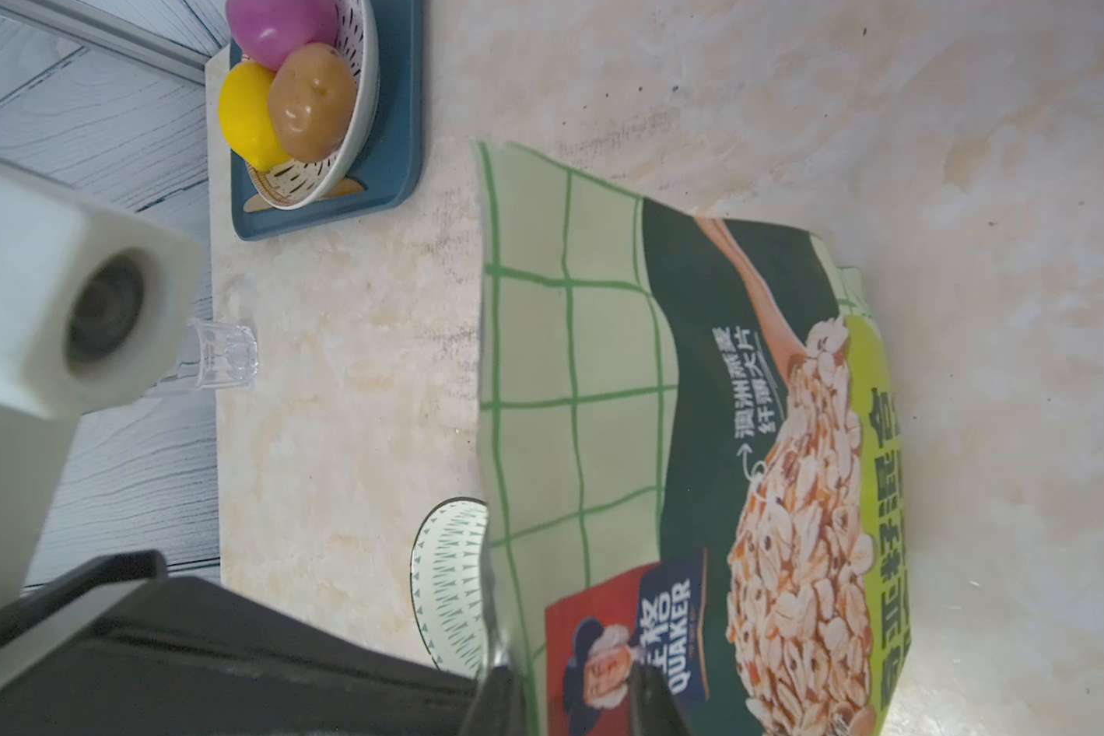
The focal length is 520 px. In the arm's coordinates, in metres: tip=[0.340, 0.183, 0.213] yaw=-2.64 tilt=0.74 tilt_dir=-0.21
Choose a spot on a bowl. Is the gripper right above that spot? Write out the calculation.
Bowl: pixel (451, 585)
Where the gripper would land: (632, 636)
Error right in the image ≈ -0.222 m
Error up in the image ≈ -0.086 m (measured in the arm's xy plane; from this camera angle, the point appears above the landing spot)
Image right, in the arm's axes = (cos(yaw), sin(yaw)) = (cos(-2.64), sin(-2.64)) = (-0.877, -0.481)
Image up, in the arm's axes = (-sin(yaw), cos(yaw)) = (0.481, -0.877)
Move = error right · image right + error up · image up = -0.222 · (-0.877, -0.481) + (-0.086) · (0.481, -0.877) = (0.153, 0.182) m
Goal = tip + move = (0.340, 0.183) + (0.153, 0.182) = (0.493, 0.365) m
Length of the move = √(0.153² + 0.182²) = 0.238 m
Lined up (within 0.02 m)? 0.238 ≥ 0.02, so no
